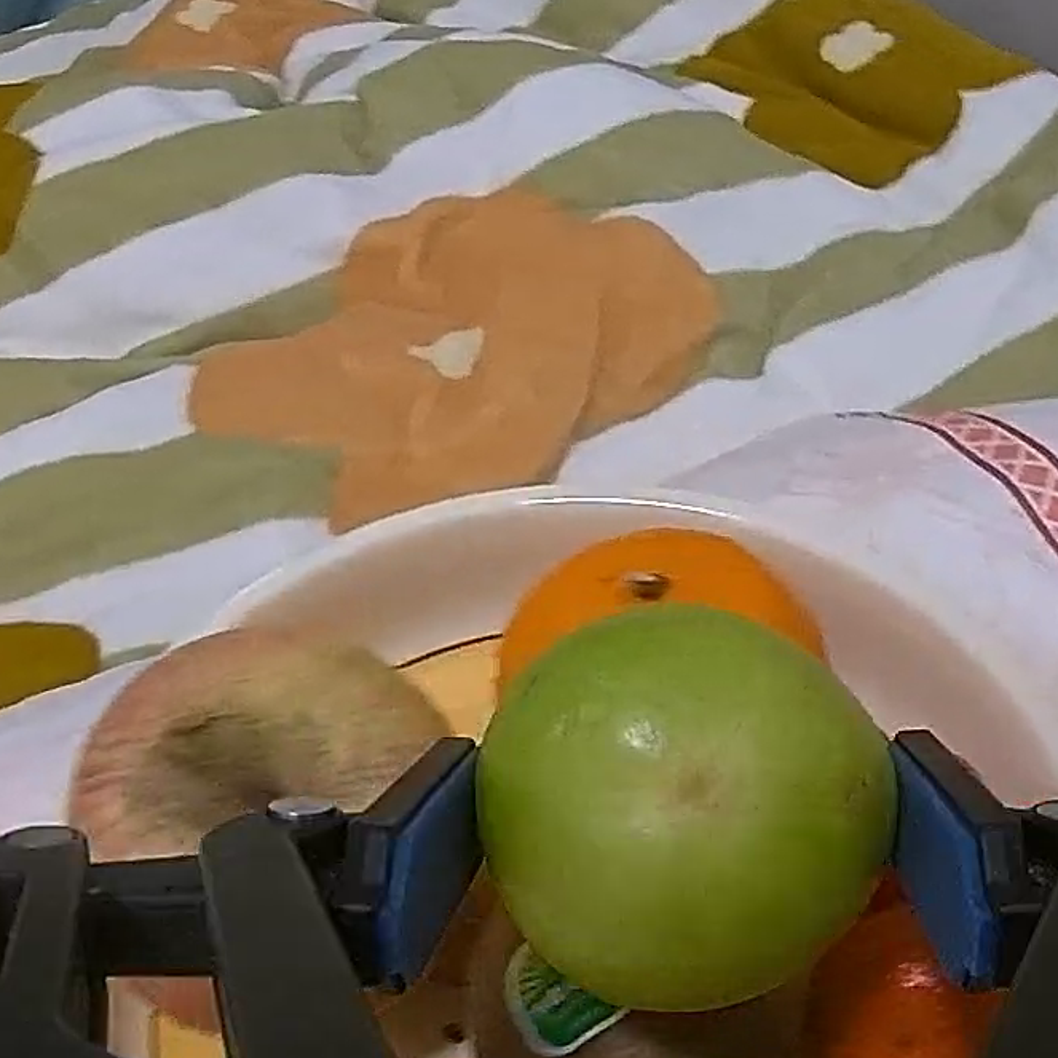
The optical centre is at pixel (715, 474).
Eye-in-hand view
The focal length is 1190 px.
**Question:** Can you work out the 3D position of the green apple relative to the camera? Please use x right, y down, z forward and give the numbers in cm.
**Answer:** 0.0, 3.1, 12.1

